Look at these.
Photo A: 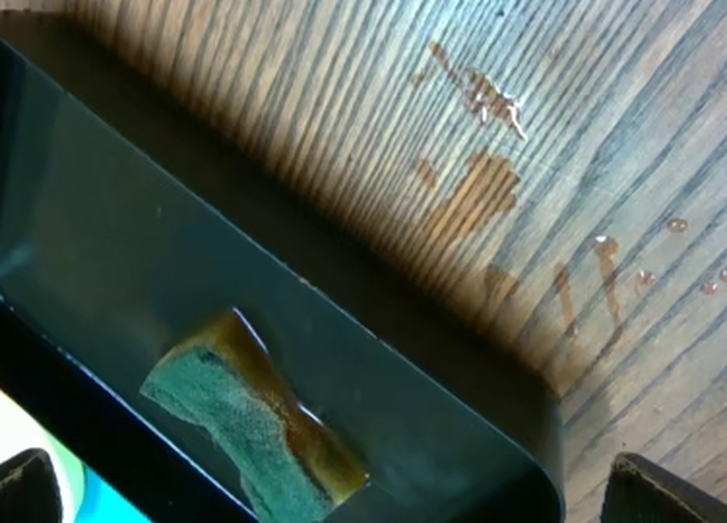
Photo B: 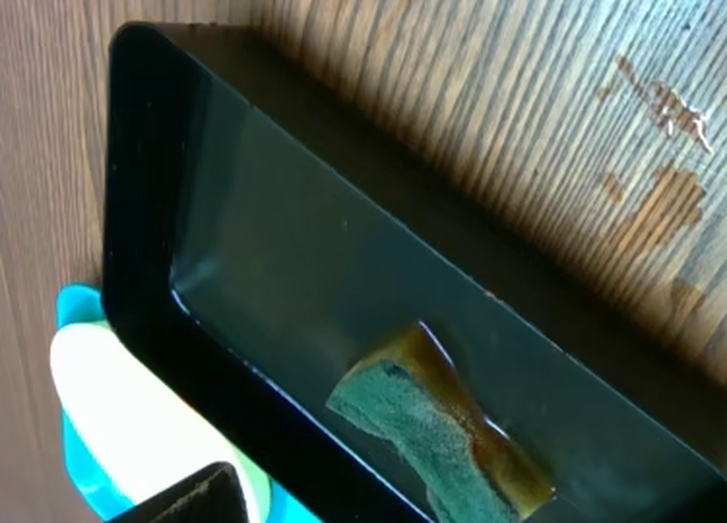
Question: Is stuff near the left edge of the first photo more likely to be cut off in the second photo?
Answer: no

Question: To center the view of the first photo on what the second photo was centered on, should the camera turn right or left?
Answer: left

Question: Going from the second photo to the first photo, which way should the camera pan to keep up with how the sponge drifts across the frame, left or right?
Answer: left

